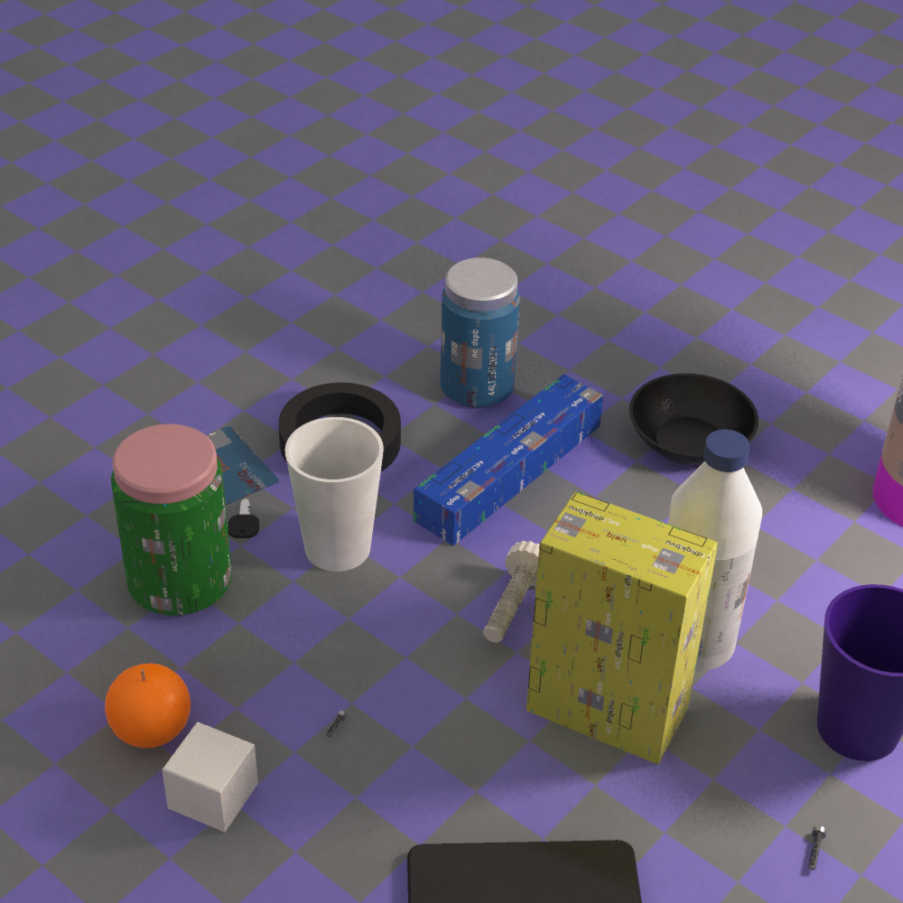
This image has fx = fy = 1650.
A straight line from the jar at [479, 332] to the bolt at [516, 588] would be 0.25 m long.
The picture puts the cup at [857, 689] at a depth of 1.13 m.
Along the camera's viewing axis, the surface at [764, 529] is 1.36 m out.
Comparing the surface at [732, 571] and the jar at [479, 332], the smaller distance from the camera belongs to the surface at [732, 571].
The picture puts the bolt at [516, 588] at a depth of 1.27 m.
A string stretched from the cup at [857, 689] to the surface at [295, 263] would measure 0.75 m.
